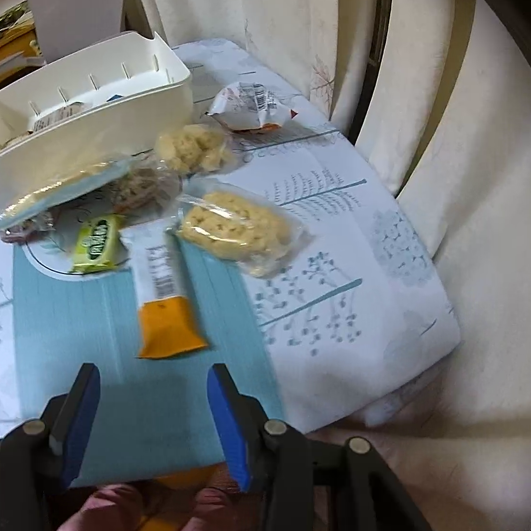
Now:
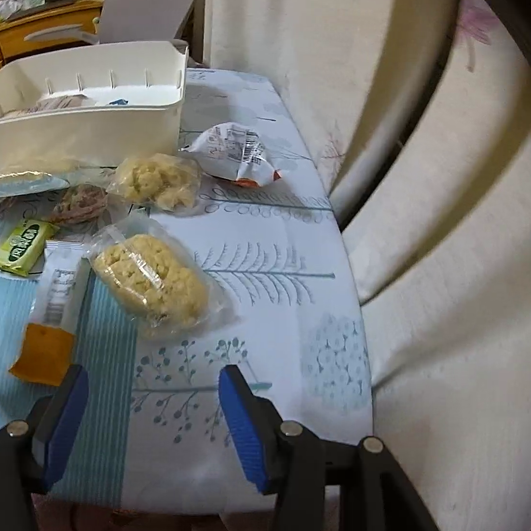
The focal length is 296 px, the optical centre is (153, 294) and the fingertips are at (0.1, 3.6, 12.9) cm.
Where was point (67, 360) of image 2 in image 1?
[194, 322]
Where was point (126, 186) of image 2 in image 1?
[173, 160]
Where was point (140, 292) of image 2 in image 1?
[236, 238]
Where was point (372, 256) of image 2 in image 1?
[390, 151]
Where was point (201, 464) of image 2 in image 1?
[341, 366]
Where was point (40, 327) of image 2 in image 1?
[157, 303]
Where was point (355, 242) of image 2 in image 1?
[370, 148]
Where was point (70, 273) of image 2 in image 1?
[162, 247]
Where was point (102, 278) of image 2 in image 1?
[193, 240]
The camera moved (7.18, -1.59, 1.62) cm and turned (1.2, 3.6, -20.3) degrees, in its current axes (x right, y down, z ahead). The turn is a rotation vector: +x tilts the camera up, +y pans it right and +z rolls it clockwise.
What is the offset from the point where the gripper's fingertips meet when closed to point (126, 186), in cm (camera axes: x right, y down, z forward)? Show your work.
Same point in image 1: (173, 160)
Lens distortion: too large to triangulate
Depth by eye ≈ 26.0 cm
Right of the camera ≈ -2.5 cm
Down from the camera ≈ -9.9 cm
From the fingertips = (right, down, depth) - fingertips = (-2.5, -9.9, 26.0) - (0.1, 3.6, 12.9) = (-2.6, -13.5, 13.1) cm
Between the fingers? no
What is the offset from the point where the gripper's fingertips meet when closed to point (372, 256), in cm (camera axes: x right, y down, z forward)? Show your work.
Same point in image 1: (390, 151)
Lens distortion: too large to triangulate
Depth by eye ≈ 20.8 cm
Right of the camera ≈ 19.5 cm
Down from the camera ≈ -3.4 cm
From the fingertips = (right, down, depth) - fingertips = (19.5, -3.4, 20.8) - (0.1, 3.6, 12.9) = (19.4, -7.0, 7.9) cm
Between the fingers? no
